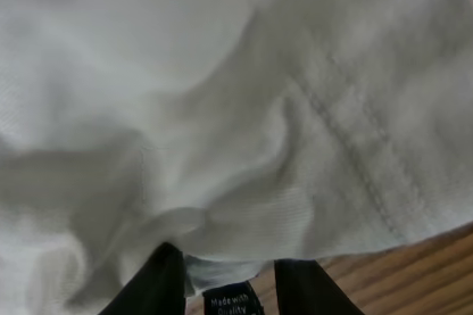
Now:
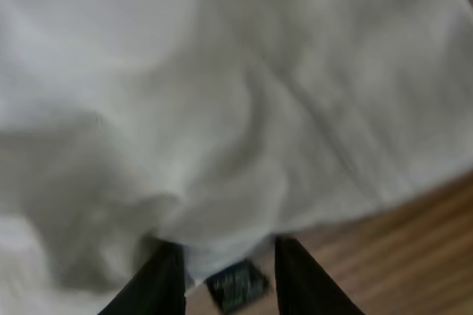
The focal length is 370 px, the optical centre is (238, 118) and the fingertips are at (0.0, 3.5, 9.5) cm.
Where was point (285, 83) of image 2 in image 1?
[323, 118]
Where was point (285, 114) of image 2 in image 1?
[320, 147]
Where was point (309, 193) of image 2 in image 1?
[335, 226]
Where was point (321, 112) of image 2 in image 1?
[355, 148]
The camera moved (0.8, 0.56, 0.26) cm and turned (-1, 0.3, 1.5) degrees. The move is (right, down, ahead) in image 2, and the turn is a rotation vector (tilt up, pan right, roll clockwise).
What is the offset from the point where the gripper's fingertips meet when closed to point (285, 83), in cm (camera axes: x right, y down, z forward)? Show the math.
In image 1: (323, 118)
Lens distortion: small
Corrected for the turn = (323, 118) rotated by (1, -0.3, -1.5) degrees = (321, 109)
Shift in x = 321 - 285 = 36 px
Pixels from centre = 321 - 238 = 83 px
Depth = (focal length · move right - pixels from centre · move ahead) / shift = (370 · 0.8 - 83 · 0.26) / 36 = (296 - 21.58) / 36 = 274.42 / 36 = 7.6 cm
Right of the camera = (x - centre x) · depth / focal length = (285 - 238) · 7.6 / 370 = 1.0 cm
Down from the camera = (y - centre y) · depth / focal length = (83 - 118) · 7.6 / 370 = -0.7 cm
From the fingertips = (right, down, depth) - fingertips = (1.0, -0.7, 7.6) - (0.0, 3.5, 9.5) = (1.0, -4.2, -1.9) cm
Between the fingers? no
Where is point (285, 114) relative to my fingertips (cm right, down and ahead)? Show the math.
In image 1: (320, 147)
Lens distortion: small
Corrected for the turn = (320, 147) rotated by (1, -0.3, -1.5) degrees = (319, 138)
Shift in x = 319 - 285 = 34 px
Pixels from centre = 319 - 238 = 81 px
Depth = (focal length · move right - pixels from centre · move ahead) / shift = (370 · 0.8 - 81 · 0.26) / 34 = (296 - 21.06) / 34 = 274.94 / 34 = 8.1 cm
Right of the camera = (x - centre x) · depth / focal length = (285 - 238) · 8.1 / 370 = 1.0 cm
Down from the camera = (y - centre y) · depth / focal length = (114 - 118) · 8.1 / 370 = -0.1 cm
From the fingertips = (right, down, depth) - fingertips = (1.0, -0.1, 8.1) - (0.0, 3.5, 9.5) = (1.0, -3.6, -1.4) cm
Between the fingers? no
